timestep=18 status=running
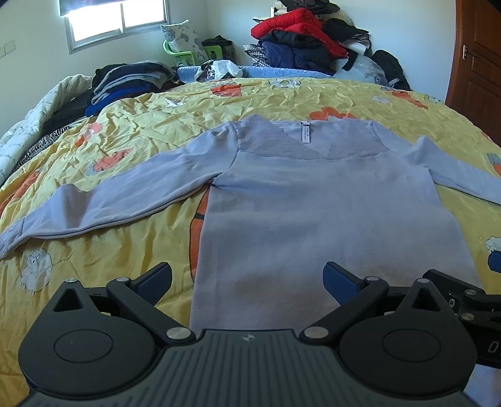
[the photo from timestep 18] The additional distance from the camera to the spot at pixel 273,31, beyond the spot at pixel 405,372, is 126.3 cm.
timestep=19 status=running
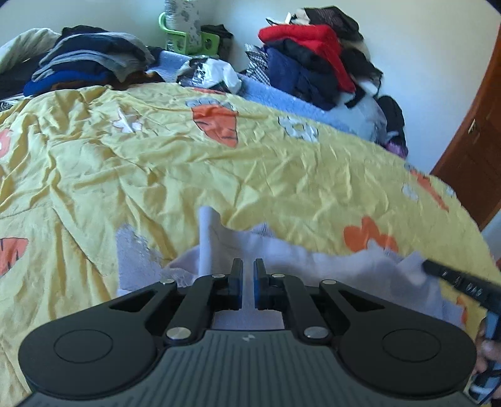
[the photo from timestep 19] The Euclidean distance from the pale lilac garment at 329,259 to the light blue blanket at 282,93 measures 54.7 cm.
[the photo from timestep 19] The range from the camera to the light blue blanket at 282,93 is 60.6 cm.
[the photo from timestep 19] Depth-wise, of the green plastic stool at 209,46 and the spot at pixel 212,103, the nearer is the spot at pixel 212,103.
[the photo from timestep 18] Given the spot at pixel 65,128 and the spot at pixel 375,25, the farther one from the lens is the spot at pixel 375,25.
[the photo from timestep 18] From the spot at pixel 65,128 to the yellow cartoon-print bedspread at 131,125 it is 46.9 cm.
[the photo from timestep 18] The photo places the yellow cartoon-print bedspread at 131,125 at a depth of 45.2 cm.
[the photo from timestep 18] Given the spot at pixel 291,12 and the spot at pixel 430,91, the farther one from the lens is the spot at pixel 430,91.
